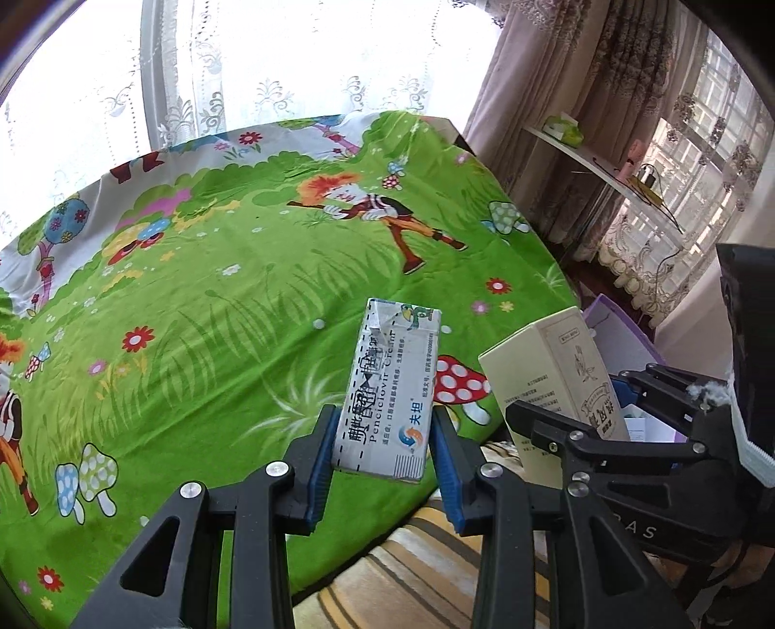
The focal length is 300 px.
How wide is the small pale carton located at (x=383, y=431), so I know how far to open the claw, in m? Return JSON.
Answer:
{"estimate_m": 0.032}
Which lies at a shorter distance from the camera: the tall beige carton located at (x=550, y=366) or the green cartoon bedsheet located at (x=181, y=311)? Return JSON.
Answer:
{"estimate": "tall beige carton"}
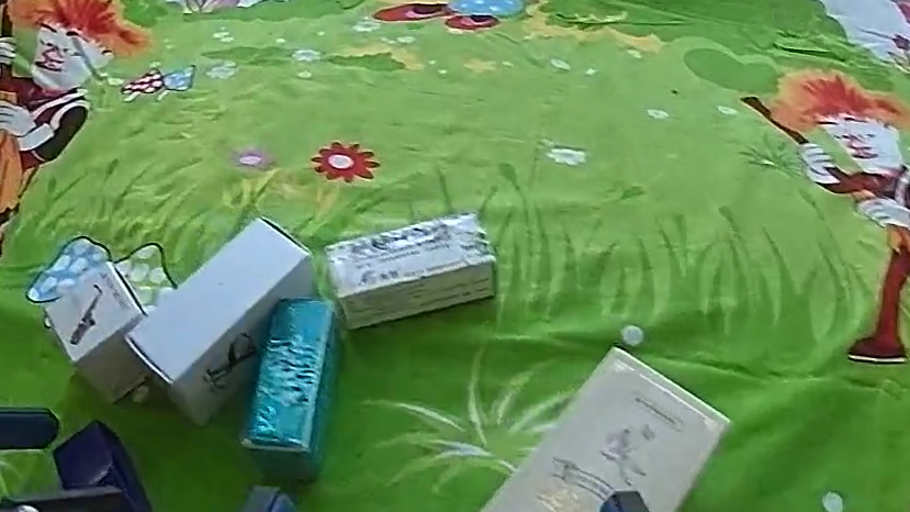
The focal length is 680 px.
How wide is the cream box located at (x=440, y=263), so I know how far to open the claw, in m? Return JSON.
Answer:
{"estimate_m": 0.040}
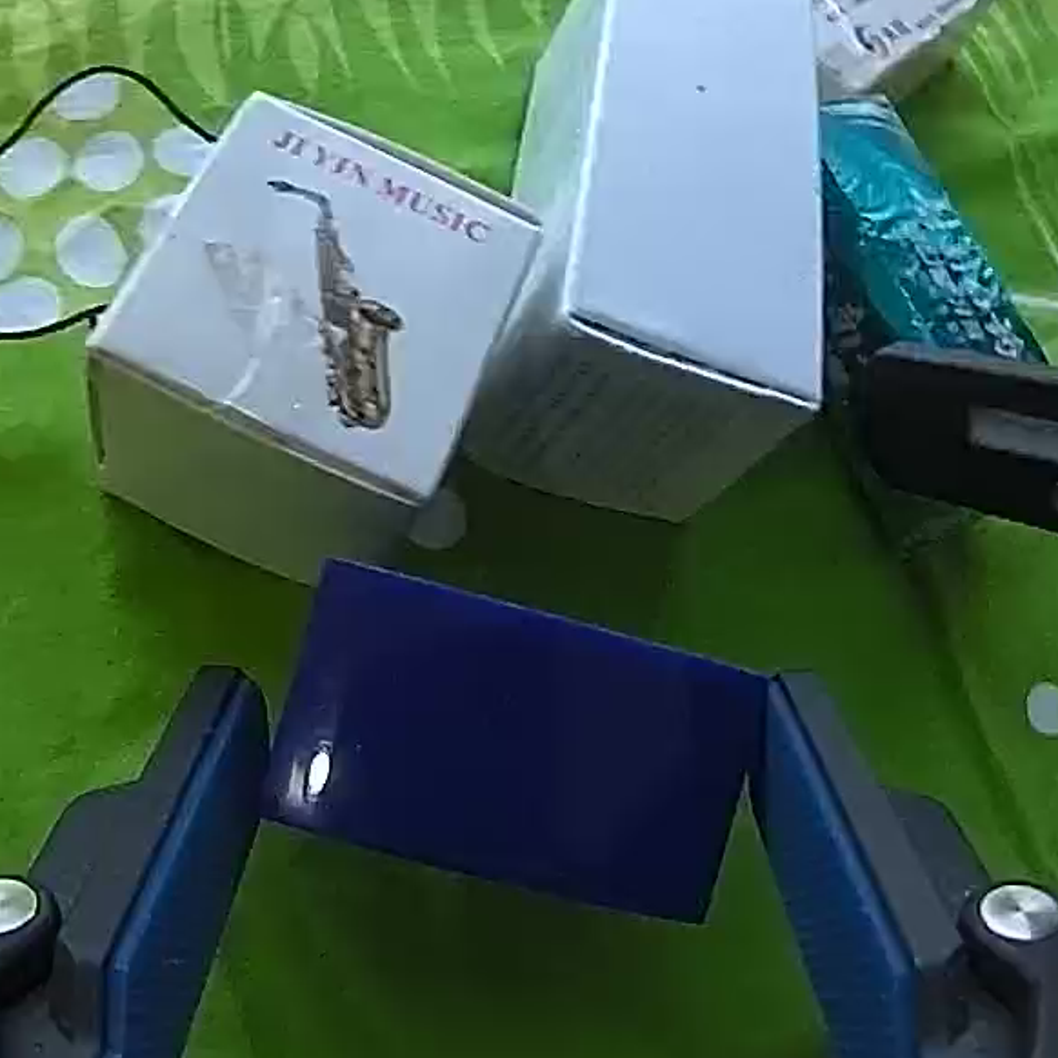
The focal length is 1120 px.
How wide is the small printed white box located at (x=284, y=366), so I know how far to open the claw, in m? Return JSON.
Answer:
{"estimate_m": 0.039}
